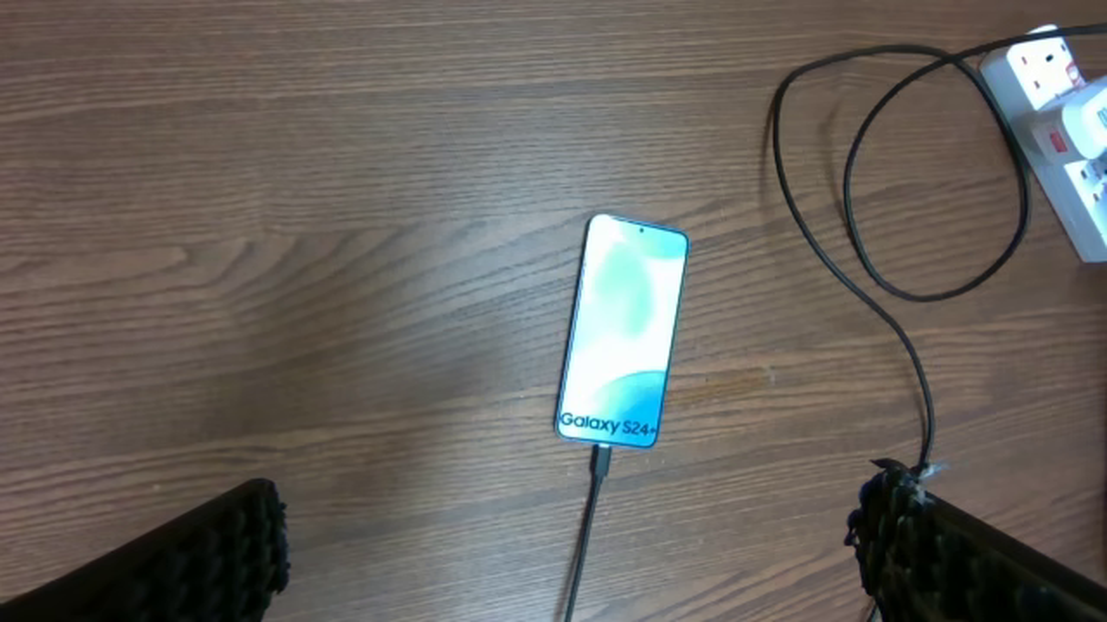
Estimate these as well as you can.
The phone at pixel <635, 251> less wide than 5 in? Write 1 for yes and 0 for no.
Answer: 1
